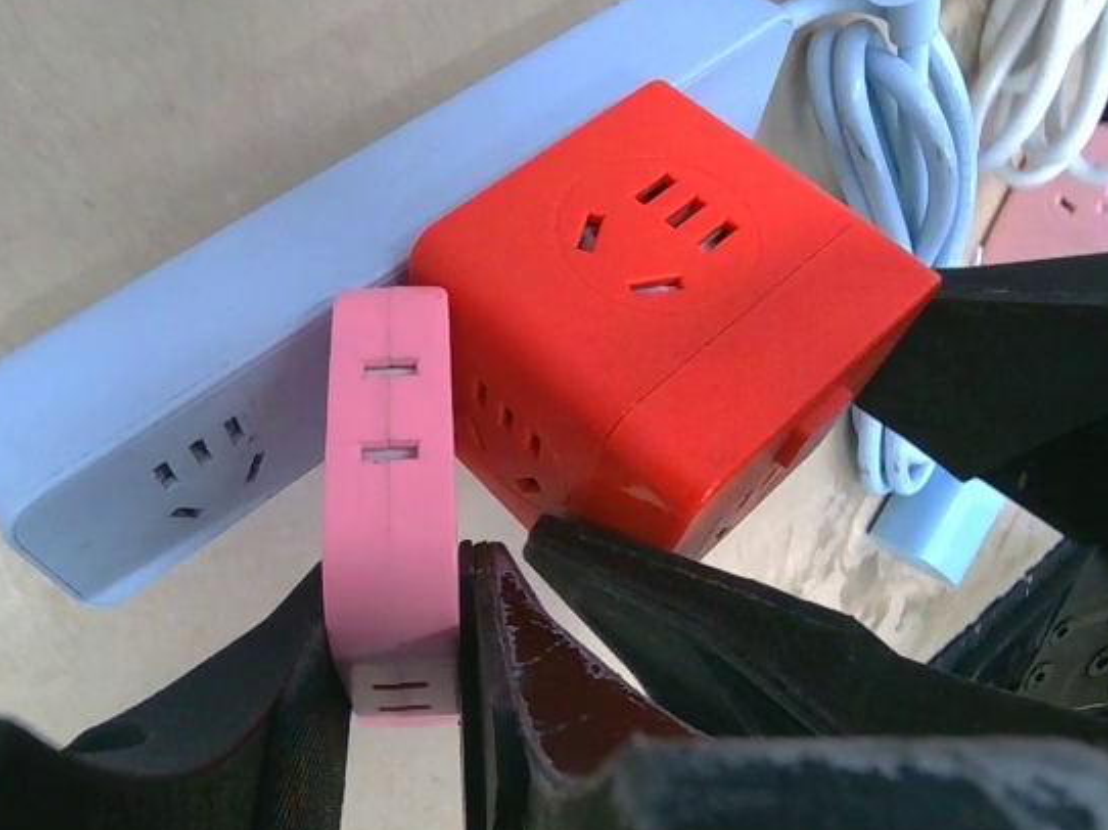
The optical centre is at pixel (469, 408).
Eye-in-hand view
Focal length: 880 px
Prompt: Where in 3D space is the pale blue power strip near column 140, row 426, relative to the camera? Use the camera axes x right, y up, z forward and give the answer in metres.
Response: (-0.046, -0.002, 0.121)

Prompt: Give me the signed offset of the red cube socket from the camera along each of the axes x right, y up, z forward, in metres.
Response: (0.032, 0.015, 0.127)

